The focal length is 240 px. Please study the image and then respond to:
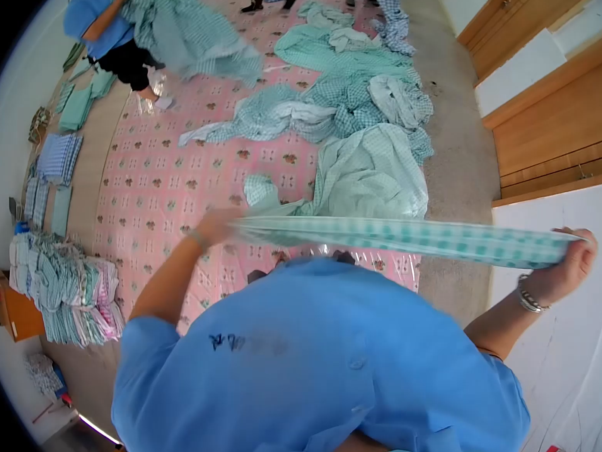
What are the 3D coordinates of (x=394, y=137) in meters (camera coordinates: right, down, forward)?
(0.534, -0.523, 1.246)

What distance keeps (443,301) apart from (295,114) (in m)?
1.753

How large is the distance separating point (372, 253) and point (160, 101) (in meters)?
1.897

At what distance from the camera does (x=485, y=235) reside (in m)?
0.186

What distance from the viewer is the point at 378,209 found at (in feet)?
4.210

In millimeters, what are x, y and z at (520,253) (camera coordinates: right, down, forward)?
(234, 29, 172)

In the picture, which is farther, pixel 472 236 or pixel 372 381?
pixel 472 236

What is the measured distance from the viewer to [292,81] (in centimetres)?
143.5

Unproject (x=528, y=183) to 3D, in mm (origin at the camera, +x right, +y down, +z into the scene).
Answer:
(1977, -394, 1337)

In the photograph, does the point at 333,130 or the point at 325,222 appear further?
the point at 333,130

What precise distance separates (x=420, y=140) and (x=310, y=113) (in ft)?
2.337

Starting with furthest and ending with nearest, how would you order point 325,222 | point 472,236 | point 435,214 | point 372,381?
point 435,214, point 325,222, point 472,236, point 372,381

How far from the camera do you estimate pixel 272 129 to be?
4.390 ft

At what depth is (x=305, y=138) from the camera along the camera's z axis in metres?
1.406

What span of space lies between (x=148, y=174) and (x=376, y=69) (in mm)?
1771

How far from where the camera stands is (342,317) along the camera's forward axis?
0.210 meters

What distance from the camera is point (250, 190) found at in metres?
1.321

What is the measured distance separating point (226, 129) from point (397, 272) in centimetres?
139.2

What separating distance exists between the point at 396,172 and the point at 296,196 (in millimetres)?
616

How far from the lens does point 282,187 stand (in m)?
1.370

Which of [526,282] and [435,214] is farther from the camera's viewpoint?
[435,214]

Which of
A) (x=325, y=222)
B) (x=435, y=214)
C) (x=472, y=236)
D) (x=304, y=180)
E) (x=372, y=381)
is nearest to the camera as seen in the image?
(x=372, y=381)

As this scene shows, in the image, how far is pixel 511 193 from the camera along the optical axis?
150.4 centimetres
